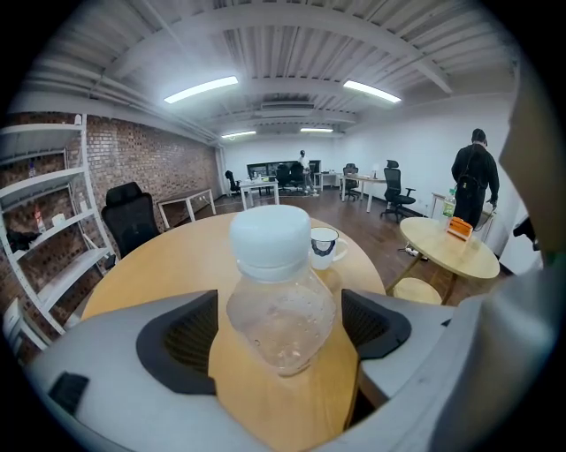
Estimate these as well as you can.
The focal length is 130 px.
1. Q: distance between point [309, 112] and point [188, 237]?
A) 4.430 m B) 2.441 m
A
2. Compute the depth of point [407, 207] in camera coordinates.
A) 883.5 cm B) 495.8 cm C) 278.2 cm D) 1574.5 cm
C
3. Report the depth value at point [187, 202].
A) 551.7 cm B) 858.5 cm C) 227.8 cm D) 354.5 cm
C
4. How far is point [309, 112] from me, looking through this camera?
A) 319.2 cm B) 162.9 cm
A
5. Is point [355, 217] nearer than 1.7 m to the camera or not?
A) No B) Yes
A
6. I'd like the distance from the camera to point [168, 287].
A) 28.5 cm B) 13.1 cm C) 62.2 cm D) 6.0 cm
A
